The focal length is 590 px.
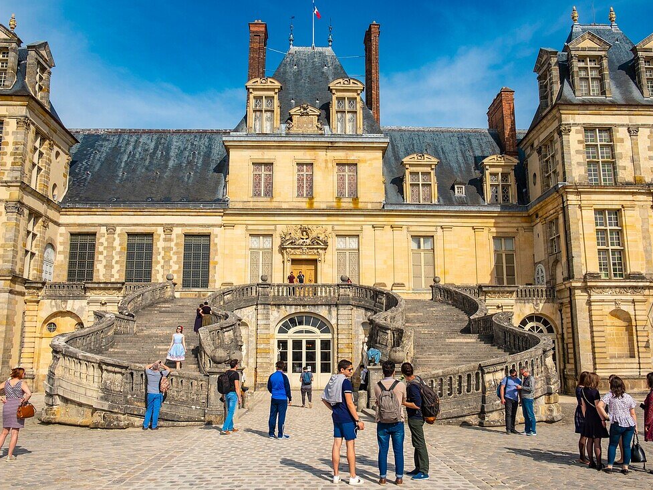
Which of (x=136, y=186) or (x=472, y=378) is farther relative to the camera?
(x=136, y=186)

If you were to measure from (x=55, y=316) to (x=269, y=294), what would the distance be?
9.66m

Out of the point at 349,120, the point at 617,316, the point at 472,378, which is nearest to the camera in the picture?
the point at 472,378

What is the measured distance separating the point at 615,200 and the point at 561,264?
3.51 m

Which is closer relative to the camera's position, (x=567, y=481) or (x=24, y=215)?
(x=567, y=481)

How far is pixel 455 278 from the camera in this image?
2859 centimetres

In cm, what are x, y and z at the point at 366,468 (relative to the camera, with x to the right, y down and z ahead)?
(58, 325, 856)

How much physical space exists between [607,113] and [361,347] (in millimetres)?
15062

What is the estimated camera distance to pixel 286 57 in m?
32.8

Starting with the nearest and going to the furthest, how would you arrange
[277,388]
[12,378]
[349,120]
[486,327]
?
[12,378] < [277,388] < [486,327] < [349,120]

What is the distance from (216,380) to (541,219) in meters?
20.0

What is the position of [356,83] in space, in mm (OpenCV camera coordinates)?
(1507, -8119, 29520)

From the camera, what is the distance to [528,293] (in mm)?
25921

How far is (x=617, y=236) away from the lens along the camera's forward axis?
25261 millimetres

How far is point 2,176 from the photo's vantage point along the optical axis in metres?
24.3

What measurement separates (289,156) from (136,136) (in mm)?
10412

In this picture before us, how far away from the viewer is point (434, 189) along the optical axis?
29849mm

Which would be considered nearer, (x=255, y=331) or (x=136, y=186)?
(x=255, y=331)

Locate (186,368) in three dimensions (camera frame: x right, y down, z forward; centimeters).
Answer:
(-400, 350, 1669)

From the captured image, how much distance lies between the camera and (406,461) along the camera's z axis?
30.3ft

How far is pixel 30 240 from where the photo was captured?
2543 cm

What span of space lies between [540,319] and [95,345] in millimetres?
18556

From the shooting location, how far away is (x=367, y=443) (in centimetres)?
1073
